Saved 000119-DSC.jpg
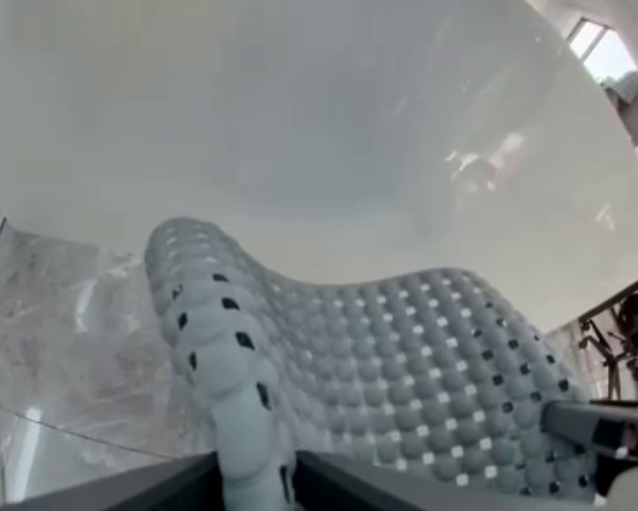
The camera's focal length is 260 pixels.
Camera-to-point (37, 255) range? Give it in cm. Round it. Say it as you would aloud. thirty-five centimetres
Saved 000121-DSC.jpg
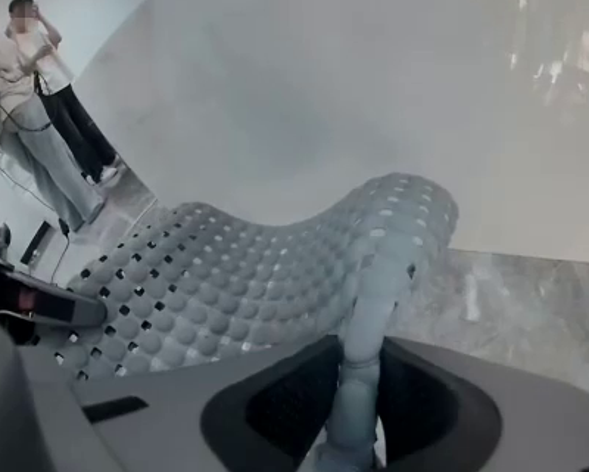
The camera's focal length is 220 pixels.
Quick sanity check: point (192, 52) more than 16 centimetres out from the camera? yes
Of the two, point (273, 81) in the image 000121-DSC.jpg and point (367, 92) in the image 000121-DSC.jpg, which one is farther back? point (273, 81) in the image 000121-DSC.jpg
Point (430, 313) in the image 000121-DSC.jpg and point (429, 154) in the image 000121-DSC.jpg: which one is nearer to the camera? point (429, 154) in the image 000121-DSC.jpg
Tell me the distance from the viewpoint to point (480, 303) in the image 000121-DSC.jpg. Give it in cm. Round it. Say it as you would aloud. thirty-two centimetres
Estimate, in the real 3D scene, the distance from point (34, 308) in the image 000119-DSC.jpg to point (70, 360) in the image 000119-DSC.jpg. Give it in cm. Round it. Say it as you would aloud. fourteen centimetres
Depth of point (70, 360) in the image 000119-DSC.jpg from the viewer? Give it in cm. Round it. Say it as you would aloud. twenty-eight centimetres
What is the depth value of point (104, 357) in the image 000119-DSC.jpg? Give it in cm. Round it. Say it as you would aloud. thirty-one centimetres
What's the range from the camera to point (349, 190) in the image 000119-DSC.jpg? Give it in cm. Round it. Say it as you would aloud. thirty-nine centimetres
